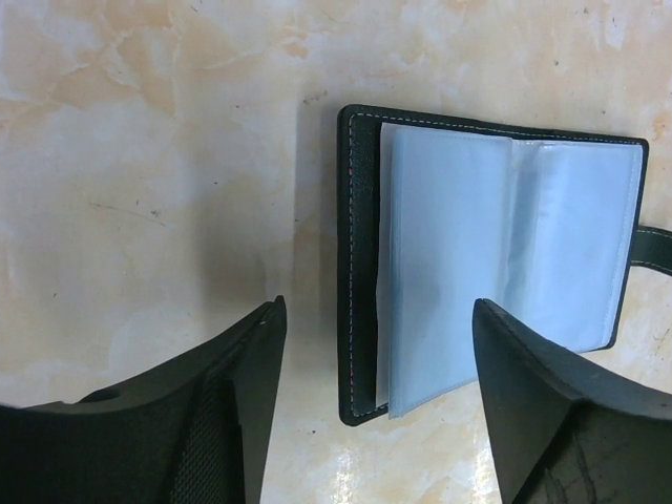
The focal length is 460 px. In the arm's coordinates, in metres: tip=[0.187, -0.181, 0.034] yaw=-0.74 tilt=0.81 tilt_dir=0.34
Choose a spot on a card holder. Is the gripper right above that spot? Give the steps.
Card holder: pixel (513, 252)
Where the gripper would land: (369, 305)
Offset right in the image ≈ 0.069 m
Offset up in the image ≈ 0.012 m
Image right, in the arm's axes = (cos(yaw), sin(yaw)) = (cos(-0.74), sin(-0.74)) = (0.738, -0.674)
Image up, in the arm's axes = (-sin(yaw), cos(yaw)) = (0.674, 0.738)
Move = offset right × image right + offset up × image up = 0.069 × (0.738, -0.674) + 0.012 × (0.674, 0.738) = (0.059, -0.038) m
Goal = tip + move = (0.187, -0.181) + (0.059, -0.038) = (0.246, -0.219) m
Length of the move = √(0.059² + (-0.038)²) = 0.070 m
Lined up (within 0.02 m)? 0.070 ≥ 0.02, so no
